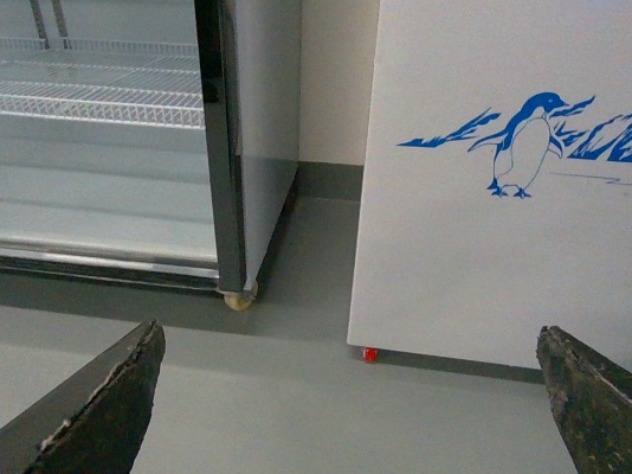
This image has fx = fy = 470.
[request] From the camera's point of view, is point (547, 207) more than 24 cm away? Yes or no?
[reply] yes
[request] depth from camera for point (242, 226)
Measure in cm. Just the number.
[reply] 69.2
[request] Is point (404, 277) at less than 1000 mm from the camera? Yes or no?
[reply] yes
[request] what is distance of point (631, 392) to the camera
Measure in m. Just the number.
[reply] 0.077
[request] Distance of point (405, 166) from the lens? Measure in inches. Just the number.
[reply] 22.0
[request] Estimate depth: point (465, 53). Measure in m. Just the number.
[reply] 0.477
